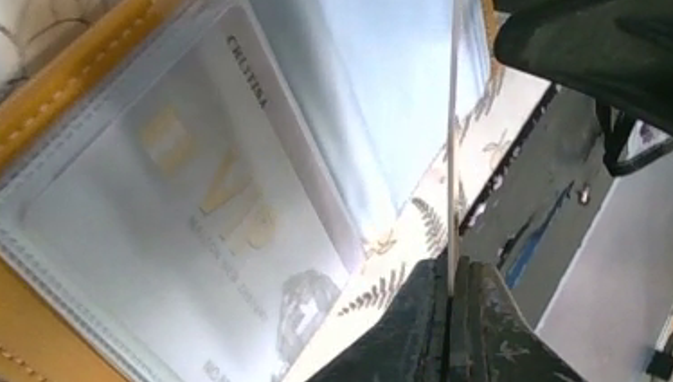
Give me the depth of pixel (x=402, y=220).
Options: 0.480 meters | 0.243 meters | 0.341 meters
0.243 meters
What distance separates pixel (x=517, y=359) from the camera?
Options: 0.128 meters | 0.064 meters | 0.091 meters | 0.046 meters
0.091 meters
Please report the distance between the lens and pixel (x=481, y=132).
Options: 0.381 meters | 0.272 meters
0.272 meters
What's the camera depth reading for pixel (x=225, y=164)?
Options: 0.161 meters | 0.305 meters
0.161 meters
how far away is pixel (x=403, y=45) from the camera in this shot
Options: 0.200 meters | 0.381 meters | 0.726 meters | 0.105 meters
0.200 meters
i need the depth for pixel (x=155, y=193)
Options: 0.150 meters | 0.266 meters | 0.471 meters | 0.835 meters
0.150 meters
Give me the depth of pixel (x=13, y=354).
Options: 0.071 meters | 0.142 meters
0.142 meters
